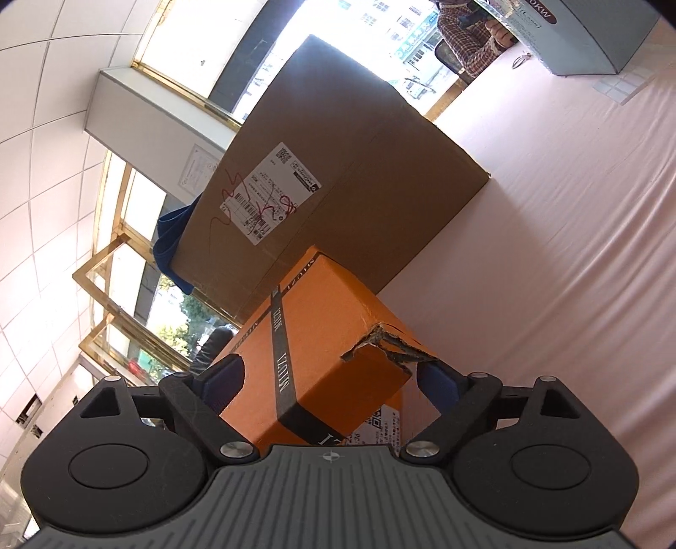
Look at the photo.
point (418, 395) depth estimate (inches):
9
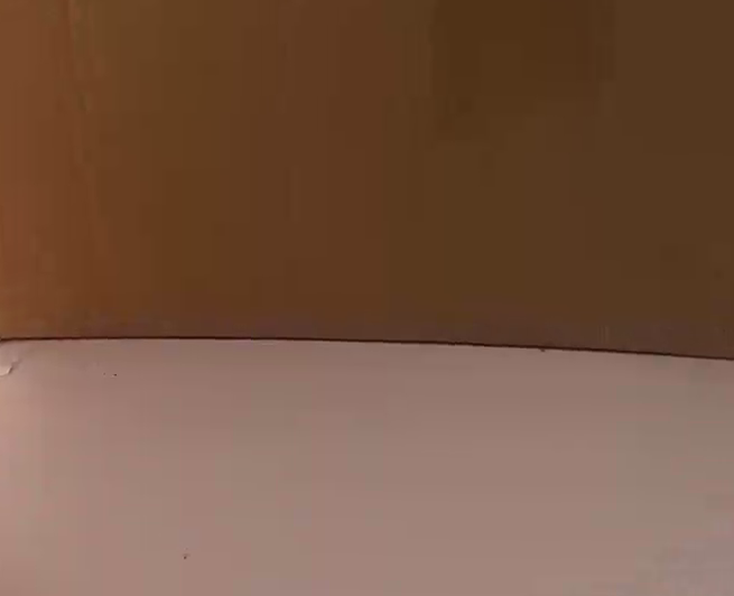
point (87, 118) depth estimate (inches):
9
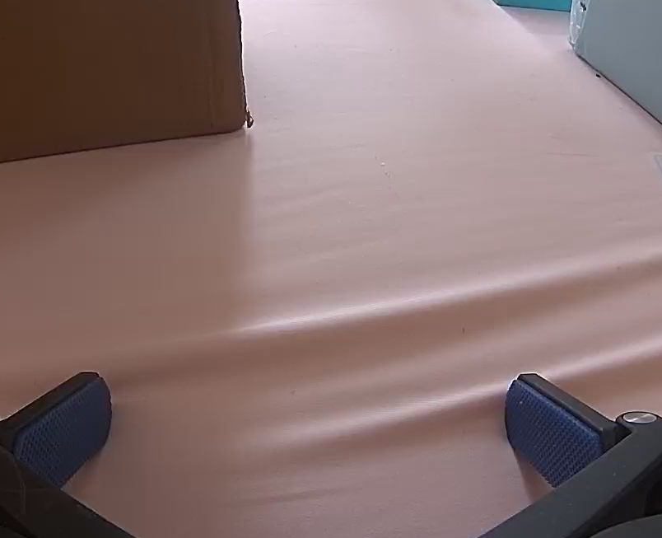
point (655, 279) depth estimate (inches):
8
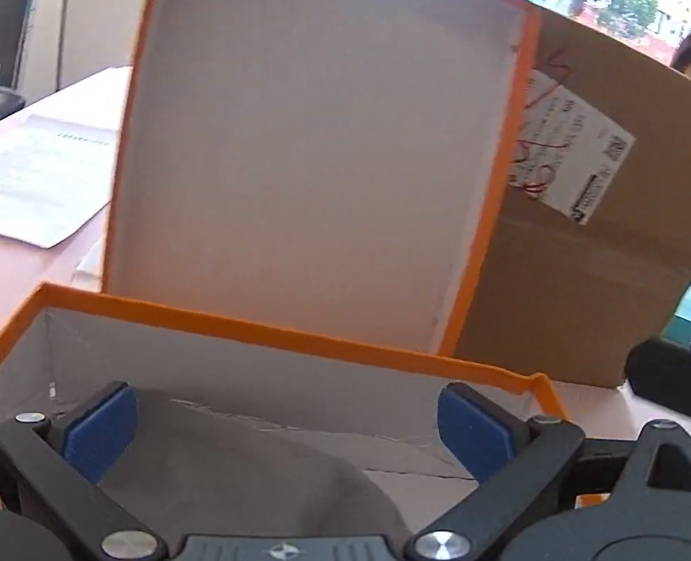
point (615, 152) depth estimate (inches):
13
